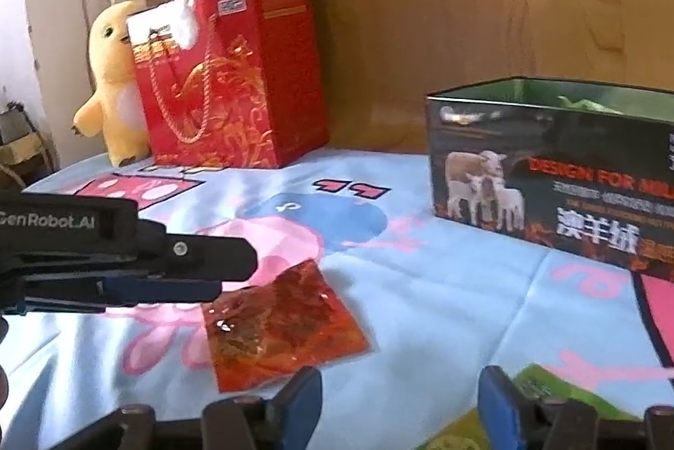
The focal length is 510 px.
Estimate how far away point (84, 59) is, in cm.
67.8
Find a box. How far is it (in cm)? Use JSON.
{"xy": [626, 176], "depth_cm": 23.2}
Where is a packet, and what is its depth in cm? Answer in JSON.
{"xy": [273, 329], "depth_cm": 22.4}
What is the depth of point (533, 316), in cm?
22.4
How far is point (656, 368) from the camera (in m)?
0.182
